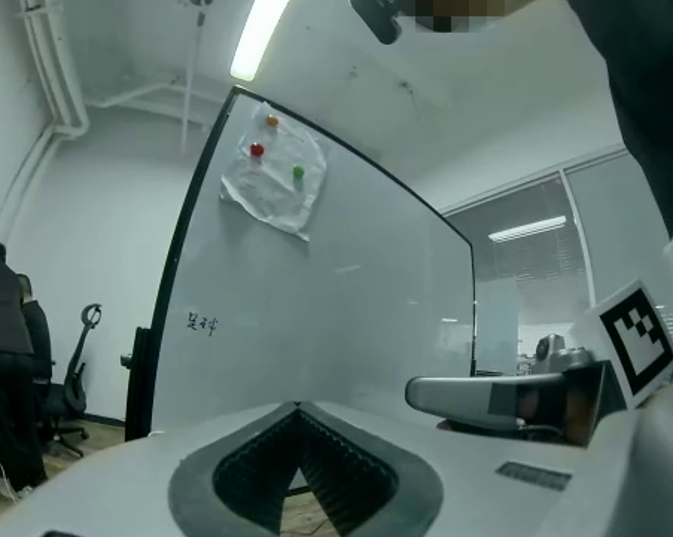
**Give the depth of the point at [166, 189] relative to the camera. Use a full sentence.**
The camera is separated from the point at [166, 189] by 1877 millimeters.

**Camera-to-whiteboard near [316, 314] range? Use a full sentence.**
The range from the camera to the whiteboard near [316, 314] is 452 millimeters.

**I'm wondering how far the point at [183, 180] is from the whiteboard near [316, 314]. Use a full sentence.**
The whiteboard near [316, 314] and the point at [183, 180] are 2460 millimeters apart.

**Depth difference? the point at [183, 180] vs. the point at [261, 356]. Use a full sentence.**
The depth offset of the point at [183, 180] relative to the point at [261, 356] is 1656 millimeters.

